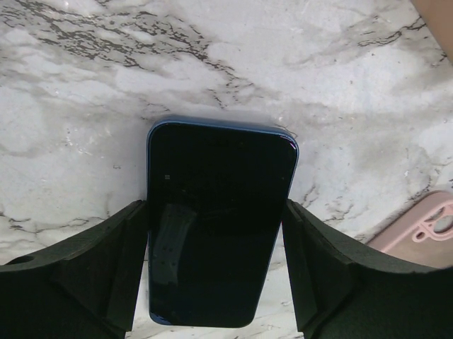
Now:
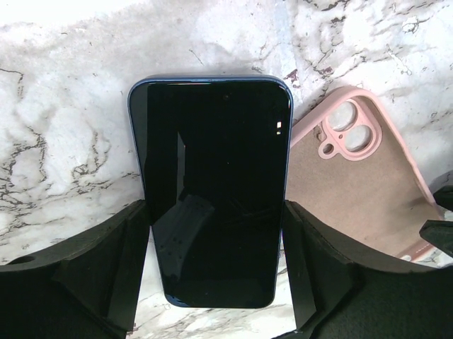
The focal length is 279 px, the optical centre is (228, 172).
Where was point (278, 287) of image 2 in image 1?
hidden
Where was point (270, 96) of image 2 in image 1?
moved
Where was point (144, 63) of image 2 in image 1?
[374, 149]
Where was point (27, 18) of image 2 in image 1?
[326, 103]
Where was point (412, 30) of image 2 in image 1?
out of view
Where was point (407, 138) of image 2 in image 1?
out of view
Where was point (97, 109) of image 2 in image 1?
[326, 170]
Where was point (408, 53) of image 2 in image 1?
out of view
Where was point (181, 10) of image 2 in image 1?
[416, 123]
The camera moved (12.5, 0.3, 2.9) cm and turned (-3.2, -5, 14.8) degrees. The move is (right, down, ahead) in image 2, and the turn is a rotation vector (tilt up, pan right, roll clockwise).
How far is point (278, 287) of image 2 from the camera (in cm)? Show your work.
In image 1: hidden, so can't triangulate
Depth ≈ 20.7 cm
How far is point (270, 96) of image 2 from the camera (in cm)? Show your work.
In image 1: it moved, so can't triangulate
Depth ≈ 11.5 cm
